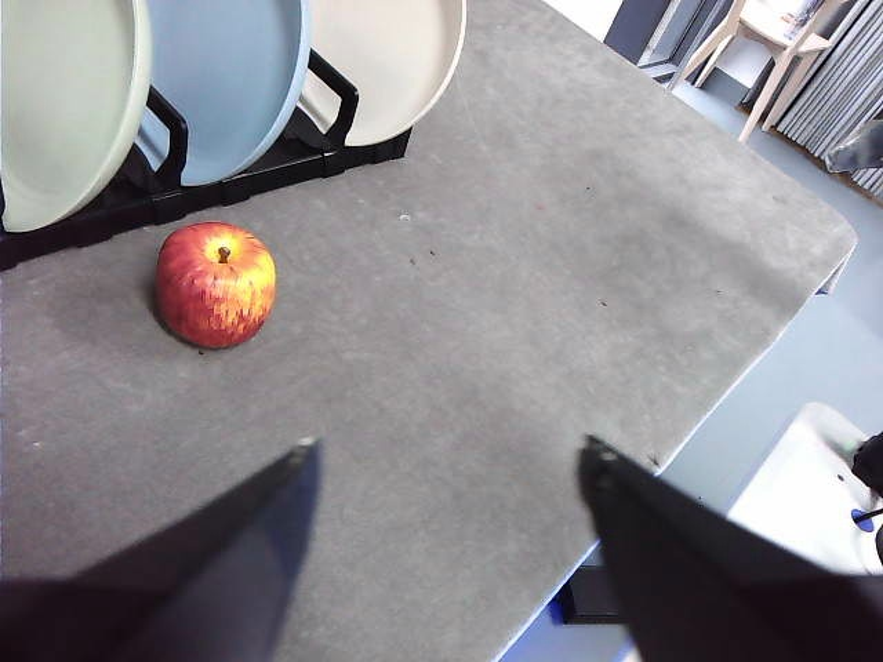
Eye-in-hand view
is the rack at (145, 196) too far away for the fingertips if they can only reach 20 cm? Yes or no?
Yes
What's the sideways direction that gets the gripper in line with the apple at (215, 269)?
Left
Image-space vertical direction needed to move the plate at (231, 58) onto the rack at (145, 196): up or down?
Down
As seen in the frame, should the plate at (231, 58) be carried up or down to reach the apple at (215, 269)?
Down
Toward which side of the photo does the plate at (231, 58) have to be moved to sit in line with the gripper?
Right
